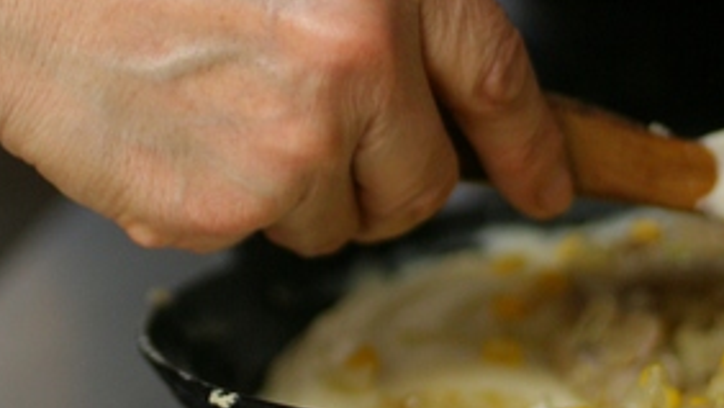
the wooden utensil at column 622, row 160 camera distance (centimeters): 53.9
